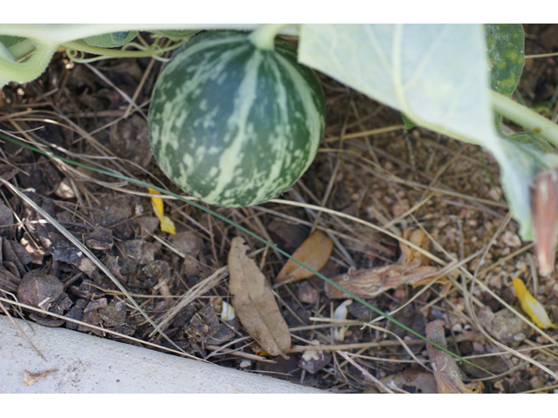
[request] I'm curious how wide the gourd seen at x=234, y=118 is. In centimeters, please. Digits only.
[reply] 7.4
[request] will need to grip the yellow dried leaf seen at x=308, y=257, how wide is it
In centimeters, please. Digits only.
[reply] 1.7
[request] How far does the yellow dried leaf seen at x=308, y=257 extend at its longest? In centimeters, please. Digits only.
[reply] 3.9
[request] which one is more distant the large green leaf seen at x=425, y=85 or the dried plant debris seen at x=389, y=273
[reply] dried plant debris
